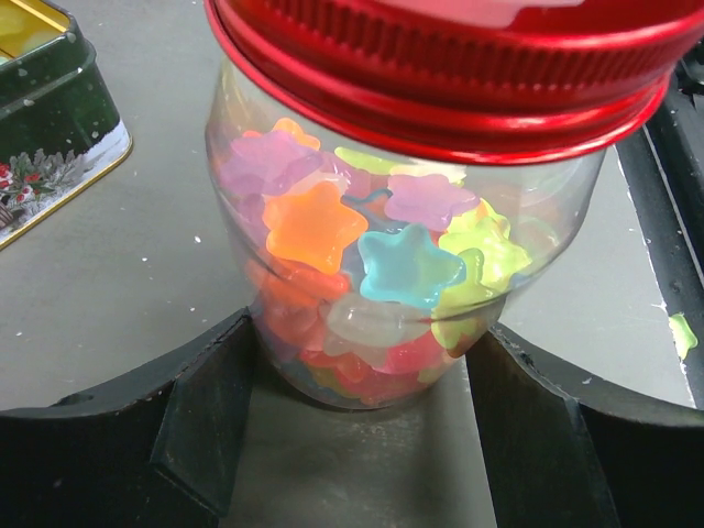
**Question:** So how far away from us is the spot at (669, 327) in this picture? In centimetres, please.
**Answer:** 17.3

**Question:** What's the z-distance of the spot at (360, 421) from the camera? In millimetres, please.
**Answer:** 141

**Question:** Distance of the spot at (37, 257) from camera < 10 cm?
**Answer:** nope

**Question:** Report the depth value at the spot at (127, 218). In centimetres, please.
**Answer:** 17.1

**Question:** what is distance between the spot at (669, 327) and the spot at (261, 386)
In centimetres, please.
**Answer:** 16.2

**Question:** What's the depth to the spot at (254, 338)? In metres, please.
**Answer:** 0.142

